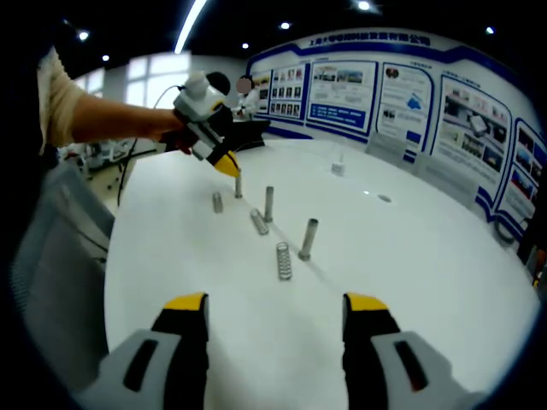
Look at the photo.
What depth would a depth sensor at the camera report for pixel (226, 336)? 13.0 centimetres.
Let me check the distance from pixel (226, 336) to pixel (346, 107). 266.5 centimetres.
Pixel (422, 170) and pixel (385, 276): which of them is farther from the lens? Pixel (422, 170).
I want to know how far pixel (394, 254) is from pixel (385, 276). 5.8 centimetres.
What's the camera's distance to pixel (394, 254)? 23.7 centimetres.
i need the depth for pixel (346, 107) 204.7 centimetres.
In this picture, how far from the camera is pixel (267, 248)? 23.7 centimetres.
Find the depth of pixel (388, 141). 156.7 centimetres.
